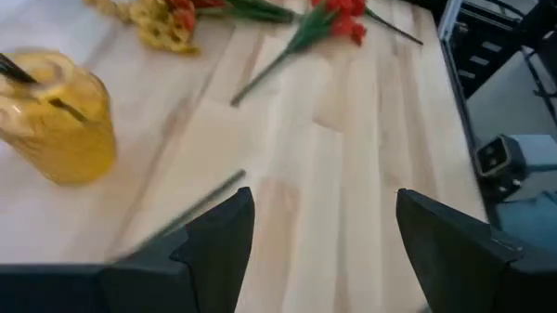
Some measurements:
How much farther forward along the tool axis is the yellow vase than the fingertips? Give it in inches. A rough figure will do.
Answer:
4 inches along the approach axis.
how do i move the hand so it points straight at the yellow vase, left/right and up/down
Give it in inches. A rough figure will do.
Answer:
7 inches to the left and 0 inches up, roughly.
